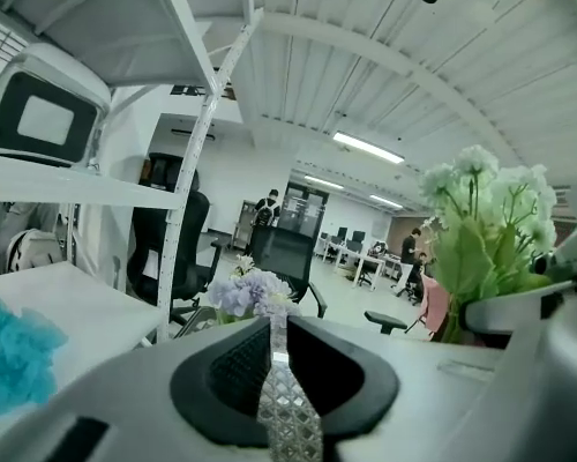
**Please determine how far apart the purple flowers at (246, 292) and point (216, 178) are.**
The distance is about 156.6 inches.

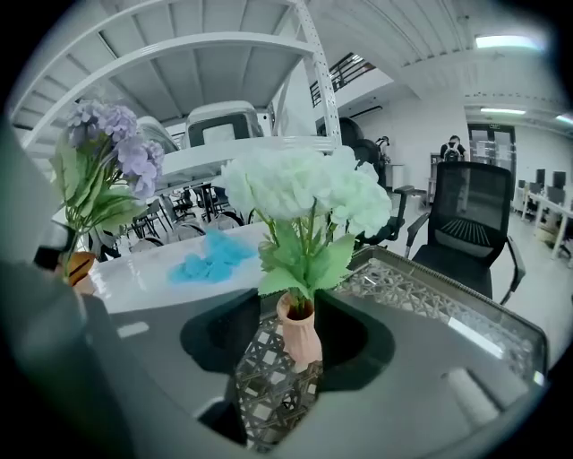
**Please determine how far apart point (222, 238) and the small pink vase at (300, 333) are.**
The distance is about 21.1 inches.

